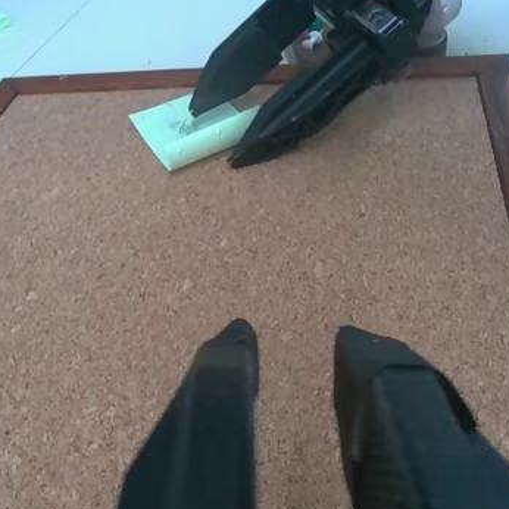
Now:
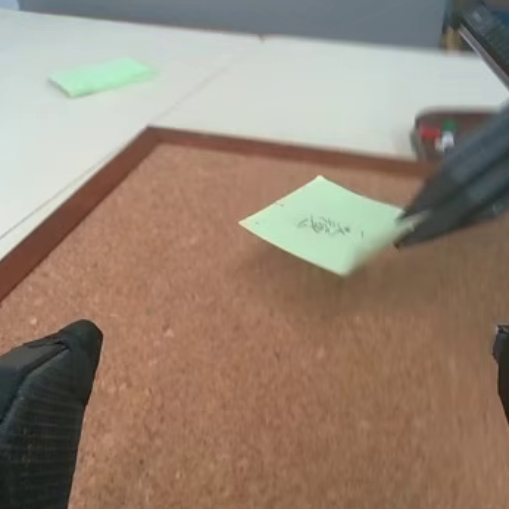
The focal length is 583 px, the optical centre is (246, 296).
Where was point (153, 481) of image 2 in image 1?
[20, 450]
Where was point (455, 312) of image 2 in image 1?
[322, 216]
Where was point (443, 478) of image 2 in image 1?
[310, 387]
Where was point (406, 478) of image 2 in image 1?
[274, 395]
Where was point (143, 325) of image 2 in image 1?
[4, 292]
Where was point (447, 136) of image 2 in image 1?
[315, 32]
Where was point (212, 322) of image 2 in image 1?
[75, 275]
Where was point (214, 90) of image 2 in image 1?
[76, 27]
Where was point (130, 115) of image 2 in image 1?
out of view
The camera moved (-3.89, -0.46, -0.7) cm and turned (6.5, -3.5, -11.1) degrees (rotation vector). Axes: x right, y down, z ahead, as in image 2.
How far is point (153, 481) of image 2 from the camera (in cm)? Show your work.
In image 1: (20, 450)
Lens distortion: small
Without the rotation = (20, 450) rotated by (-6.5, 3.5, 11.1) degrees = (22, 474)
Disparity in x = 22 - 153 = -131 px
Pixels from centre = 22 - 246 = -224 px
Depth = (focal length · move right - pixels from centre · move ahead) / disparity = (583 · (-3.89) - (-224) · (-0.7)) / (-131) = (-2267.87 - 156.8) / (-131) = -2424.67 / (-131) = 18.5 cm
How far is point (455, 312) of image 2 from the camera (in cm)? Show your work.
In image 1: (322, 216)
Lens distortion: small
Without the rotation = (322, 216) rotated by (-6.5, 3.5, 11.1) degrees = (365, 301)
Disparity in x = 365 - 455 = -90 px
Pixels from centre = 365 - 246 = 119 px
Depth = (focal length · move right - pixels from centre · move ahead) / disparity = (583 · (-3.89) - 119 · (-0.7)) / (-90) = (-2267.87 - (-83.3)) / (-90) = -2184.57 / (-90) = 24.3 cm
